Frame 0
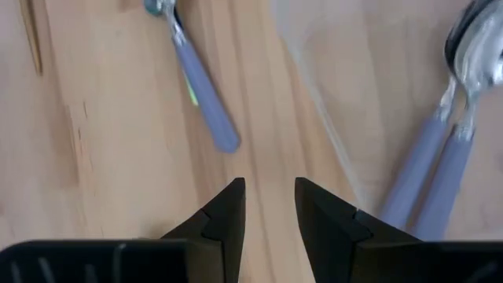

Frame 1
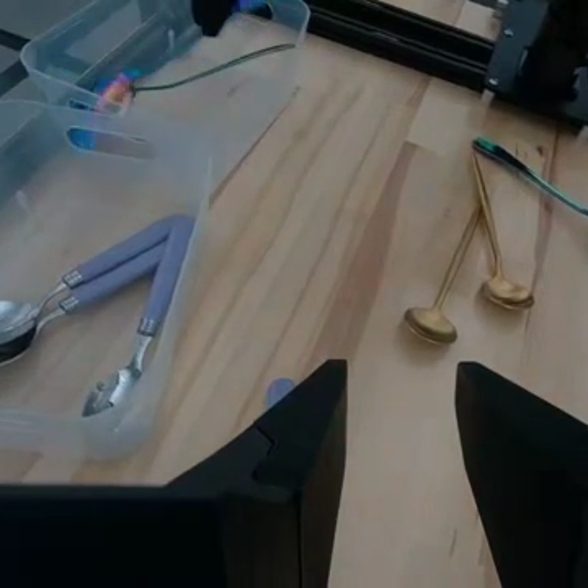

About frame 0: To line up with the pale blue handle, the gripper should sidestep right.
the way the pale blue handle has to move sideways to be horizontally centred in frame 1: right.
